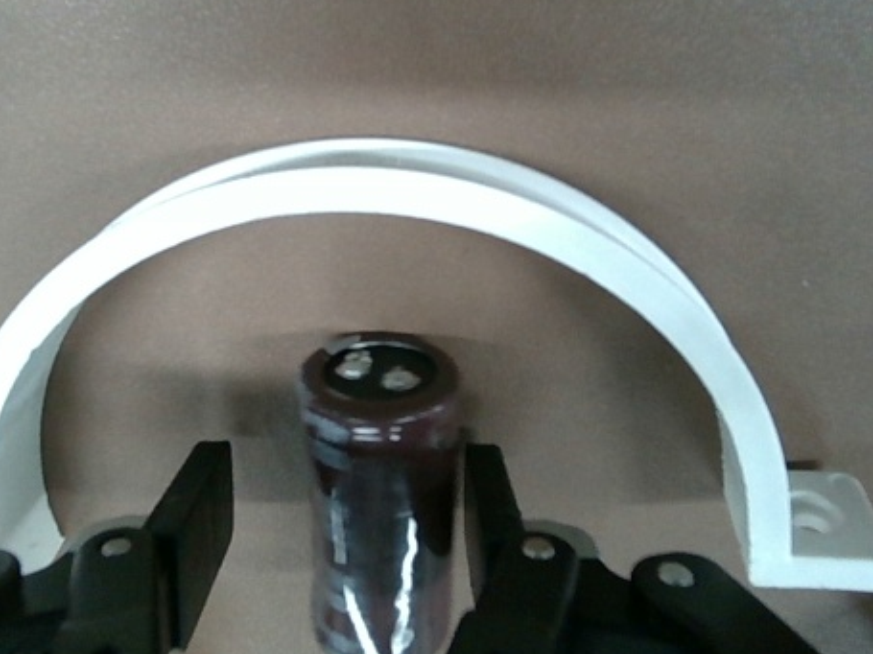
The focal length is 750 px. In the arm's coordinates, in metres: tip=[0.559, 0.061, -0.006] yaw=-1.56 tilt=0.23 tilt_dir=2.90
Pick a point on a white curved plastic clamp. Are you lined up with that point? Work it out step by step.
White curved plastic clamp: at (348, 181)
Where the gripper would land: (345, 507)
Error right in the picture ≈ 0.007 m
Error up in the picture ≈ 0.081 m
Picture right, in the arm's axes = (cos(yaw), sin(yaw)) = (cos(-1.56), sin(-1.56)) = (0.011, -1.000)
Picture up, in the arm's axes = (-sin(yaw), cos(yaw)) = (1.000, 0.011)
Move = error right × picture right + error up × picture up = 0.007 × (0.011, -1.000) + 0.081 × (1.000, 0.011) = (0.081, -0.006) m
Goal = tip + move = (0.559, 0.061) + (0.081, -0.006) = (0.640, 0.055) m
Length of the move = √(0.081² + (-0.006)²) = 0.081 m
Lined up (within 0.02 m)? 0.081 ≥ 0.02, so no
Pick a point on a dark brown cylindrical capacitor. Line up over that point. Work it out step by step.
Dark brown cylindrical capacitor: at (382, 507)
Where the gripper would land: (345, 507)
Error right in the picture ≈ 0.011 m
Error up in the picture ≈ 0.020 m
Picture right, in the arm's axes = (cos(yaw), sin(yaw)) = (cos(-1.56), sin(-1.56)) = (0.011, -1.000)
Picture up, in the arm's axes = (-sin(yaw), cos(yaw)) = (1.000, 0.011)
Move = error right × picture right + error up × picture up = 0.011 × (0.011, -1.000) + 0.020 × (1.000, 0.011) = (0.020, -0.011) m
Goal = tip + move = (0.559, 0.061) + (0.020, -0.011) = (0.579, 0.050) m
Length of the move = √(0.020² + (-0.011)²) = 0.023 m
Lined up to begin with (within 0.02 m)? 0.023 ≥ 0.02, so no
